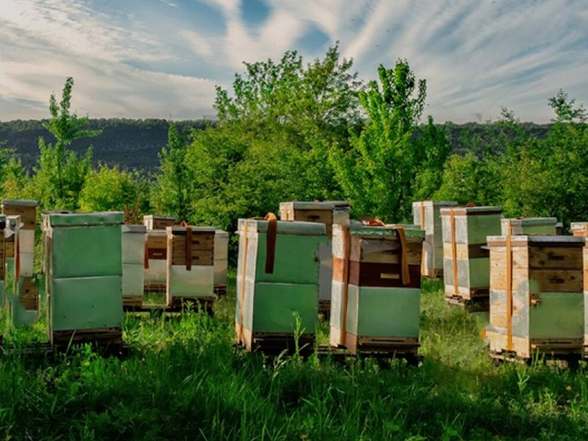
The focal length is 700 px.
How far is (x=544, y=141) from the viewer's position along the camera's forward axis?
23142mm

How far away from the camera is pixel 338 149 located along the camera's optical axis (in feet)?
66.7

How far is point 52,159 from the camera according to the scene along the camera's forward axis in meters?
35.9

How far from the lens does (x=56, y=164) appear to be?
1036 inches

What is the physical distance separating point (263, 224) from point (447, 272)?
16.6 ft

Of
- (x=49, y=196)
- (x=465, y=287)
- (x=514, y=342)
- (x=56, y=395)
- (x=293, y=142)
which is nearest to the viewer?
(x=56, y=395)

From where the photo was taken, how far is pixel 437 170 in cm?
1962

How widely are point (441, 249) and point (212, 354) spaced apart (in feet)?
22.4

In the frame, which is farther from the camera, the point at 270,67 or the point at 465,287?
the point at 270,67

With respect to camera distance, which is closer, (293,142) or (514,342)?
(514,342)

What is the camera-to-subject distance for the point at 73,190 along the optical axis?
2949 cm

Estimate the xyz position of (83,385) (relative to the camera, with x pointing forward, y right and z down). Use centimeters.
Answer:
(504, -151, 118)

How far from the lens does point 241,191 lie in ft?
59.7

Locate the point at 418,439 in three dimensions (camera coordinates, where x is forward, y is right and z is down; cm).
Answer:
(468, 82, 145)

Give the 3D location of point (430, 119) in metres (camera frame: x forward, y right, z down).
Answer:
(21.63, 4.18, -3.09)

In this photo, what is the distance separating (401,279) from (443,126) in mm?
18986

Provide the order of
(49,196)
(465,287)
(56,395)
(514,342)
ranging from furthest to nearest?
(49,196), (465,287), (514,342), (56,395)

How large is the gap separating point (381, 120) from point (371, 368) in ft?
45.2

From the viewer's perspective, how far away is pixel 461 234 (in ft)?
32.6

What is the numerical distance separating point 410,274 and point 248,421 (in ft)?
7.47

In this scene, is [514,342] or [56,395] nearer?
[56,395]

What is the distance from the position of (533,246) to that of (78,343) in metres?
4.29

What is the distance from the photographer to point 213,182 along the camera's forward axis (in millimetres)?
19675
